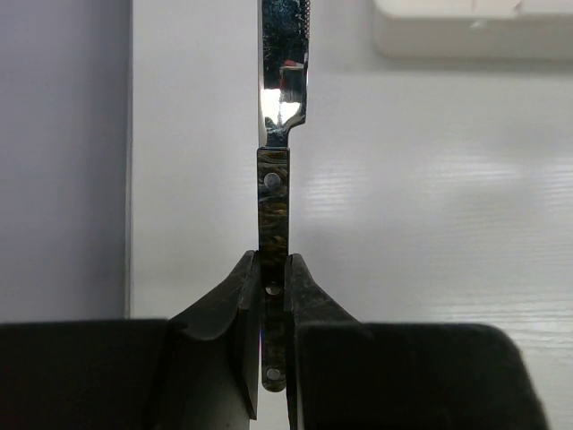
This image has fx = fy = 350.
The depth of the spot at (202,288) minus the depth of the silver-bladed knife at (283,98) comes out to 0.127 m.
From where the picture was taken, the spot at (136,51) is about 0.244 m away.
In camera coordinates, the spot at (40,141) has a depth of 0.209 m.
